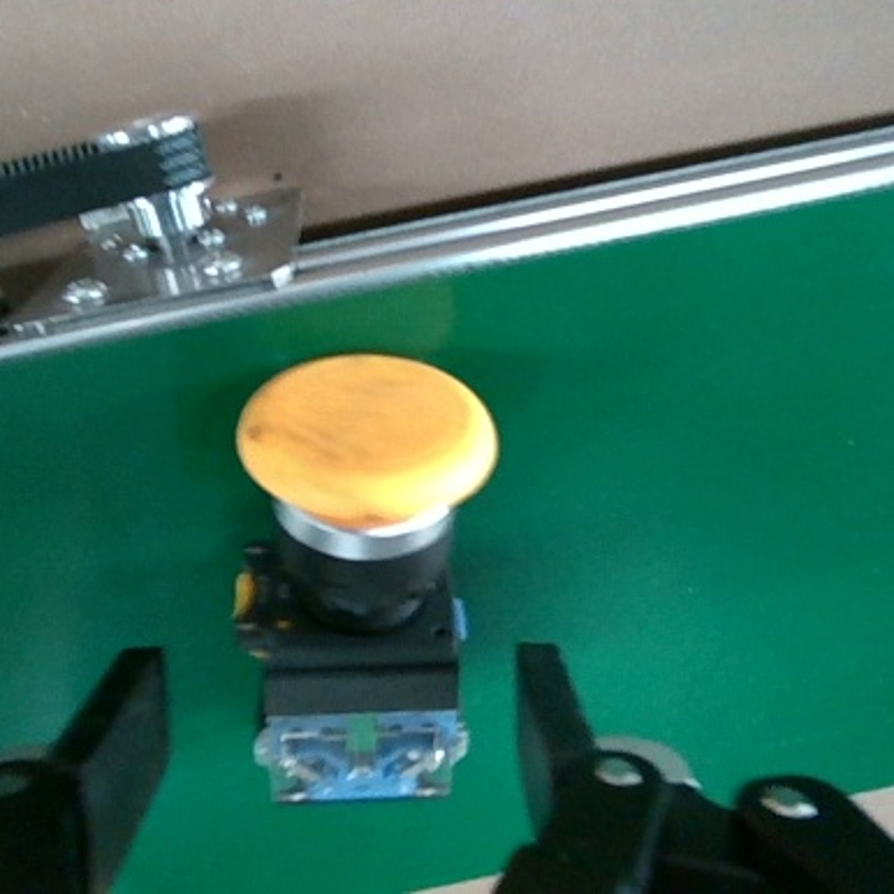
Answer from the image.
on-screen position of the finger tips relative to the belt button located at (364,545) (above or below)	below
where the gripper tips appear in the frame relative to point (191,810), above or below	above
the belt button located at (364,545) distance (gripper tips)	4 centimeters
